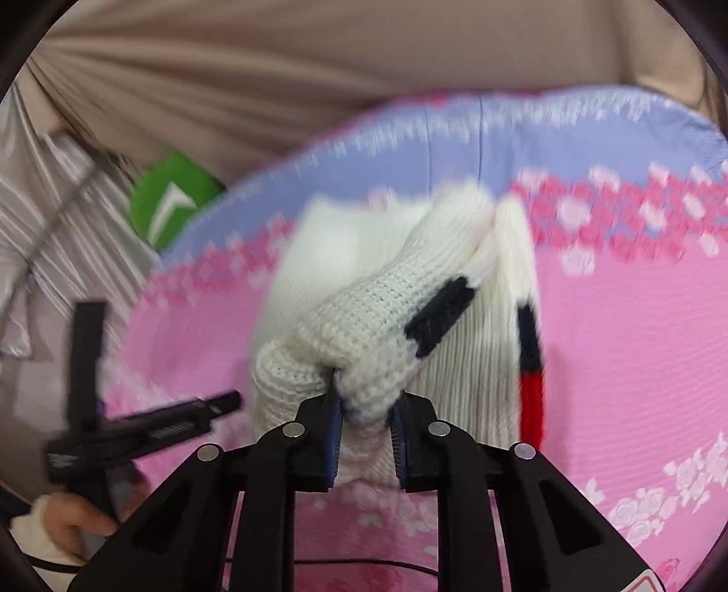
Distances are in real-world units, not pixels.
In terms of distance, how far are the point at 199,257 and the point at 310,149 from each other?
0.34 metres

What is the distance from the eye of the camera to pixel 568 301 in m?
0.19

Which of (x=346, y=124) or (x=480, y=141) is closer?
(x=480, y=141)

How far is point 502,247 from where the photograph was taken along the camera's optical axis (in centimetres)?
19.5

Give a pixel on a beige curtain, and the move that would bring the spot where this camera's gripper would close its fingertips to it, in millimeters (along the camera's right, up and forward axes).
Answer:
(318,68), offset (-86, 472, 243)

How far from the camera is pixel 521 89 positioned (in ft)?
1.00

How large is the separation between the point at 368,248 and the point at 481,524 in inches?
10.69

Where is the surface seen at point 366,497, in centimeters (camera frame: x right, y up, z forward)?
(0.2, -14.6, 18.2)

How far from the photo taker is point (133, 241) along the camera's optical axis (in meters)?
0.76

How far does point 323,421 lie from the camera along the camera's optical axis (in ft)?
0.28

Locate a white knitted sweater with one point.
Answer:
[364, 328]

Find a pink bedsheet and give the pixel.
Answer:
(628, 346)

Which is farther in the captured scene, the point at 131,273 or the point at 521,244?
the point at 131,273

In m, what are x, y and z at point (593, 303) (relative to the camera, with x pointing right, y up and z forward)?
(0.190, 0.002, 0.178)

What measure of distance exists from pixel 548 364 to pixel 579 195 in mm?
189

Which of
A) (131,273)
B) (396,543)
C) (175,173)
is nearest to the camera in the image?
(396,543)

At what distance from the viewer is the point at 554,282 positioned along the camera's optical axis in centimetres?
20.3

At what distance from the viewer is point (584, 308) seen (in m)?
0.18

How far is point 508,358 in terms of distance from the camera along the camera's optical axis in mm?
160

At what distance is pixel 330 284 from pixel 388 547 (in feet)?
0.80
